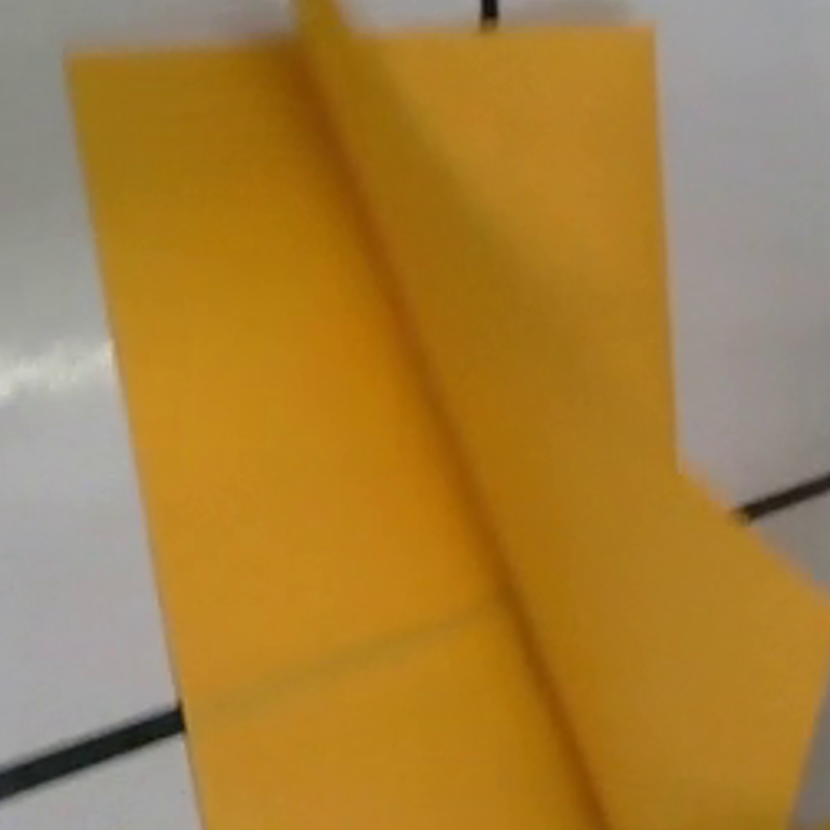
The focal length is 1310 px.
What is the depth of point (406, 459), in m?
0.177
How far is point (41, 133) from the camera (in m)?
0.136
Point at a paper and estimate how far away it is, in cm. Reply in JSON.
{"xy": [502, 683], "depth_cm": 19.4}
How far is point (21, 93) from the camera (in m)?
0.134
